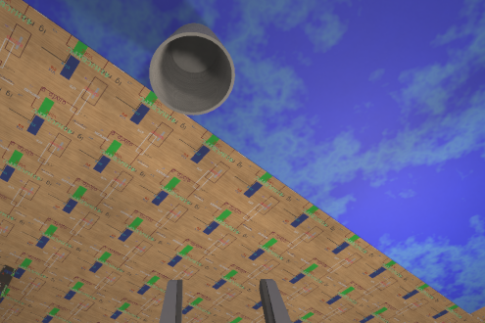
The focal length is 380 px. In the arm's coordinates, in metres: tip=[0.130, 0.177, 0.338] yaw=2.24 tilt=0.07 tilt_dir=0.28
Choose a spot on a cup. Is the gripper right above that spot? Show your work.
Cup: pixel (192, 70)
Where the gripper would land: (211, 37)
Gap right in the image ≈ -0.019 m
Gap up in the image ≈ -0.051 m
Image right, in the arm's axes = (cos(yaw), sin(yaw)) = (cos(2.24), sin(2.24)) = (-0.620, 0.784)
Image up, in the arm's axes = (-sin(yaw), cos(yaw)) = (-0.784, -0.620)
Move = gap right × image right + gap up × image up = -0.019 × (-0.620, 0.784) + (-0.051) × (-0.784, -0.620) = (0.052, 0.017) m
Target = tip + move = (0.130, 0.177) + (0.052, 0.017) = (0.182, 0.194) m
Distance to move = √(0.052² + 0.017²) = 0.055 m
Lined up (within 0.02 m)? 0.055 ≥ 0.02, so no
